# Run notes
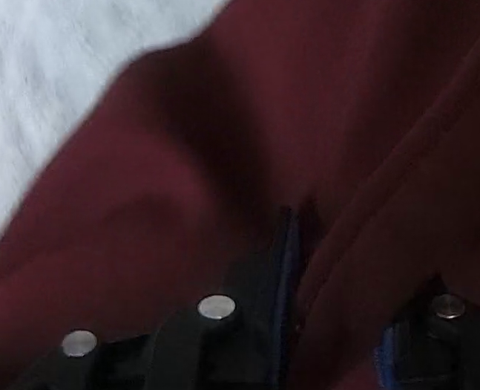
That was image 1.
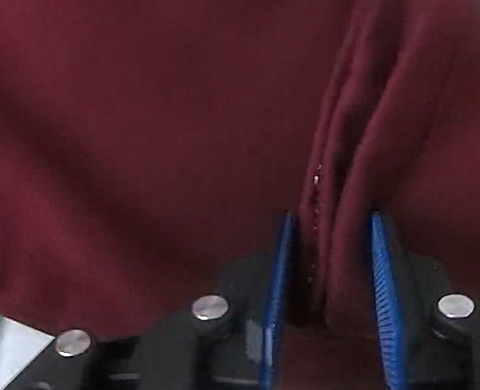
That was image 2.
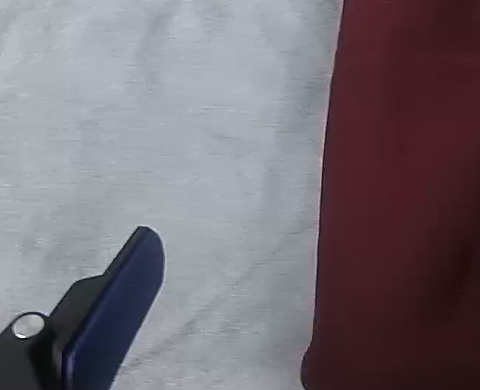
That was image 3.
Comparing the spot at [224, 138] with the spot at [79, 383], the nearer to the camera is the spot at [79, 383].
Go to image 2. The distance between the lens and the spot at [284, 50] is 5.8 in.
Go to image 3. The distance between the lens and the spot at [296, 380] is 7.2 in.
